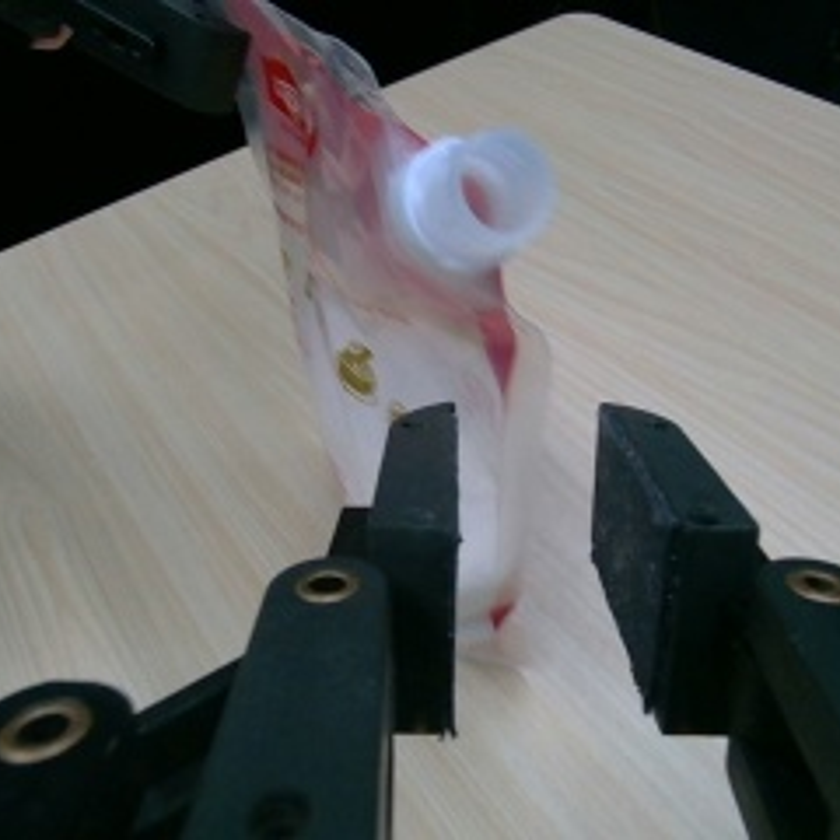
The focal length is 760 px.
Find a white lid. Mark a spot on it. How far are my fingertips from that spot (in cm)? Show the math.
Where the fingertips would meet: at (521, 463), depth ≈ 11.2 cm
White lid: at (474, 183), depth ≈ 11.2 cm
Ahead = object depth - fingertip depth = 11.2 - 11.2 = 0.0 cm
Right of the fingertips ≈ -0.7 cm
Down from the fingertips ≈ -4.1 cm
Straight-line distance = √(ahead² + right² + down²) = √(0.0² + (-0.7)² + (-4.1)²) = 4.2 cm
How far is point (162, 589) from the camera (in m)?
0.293
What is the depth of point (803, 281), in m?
0.382
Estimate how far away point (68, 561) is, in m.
0.305
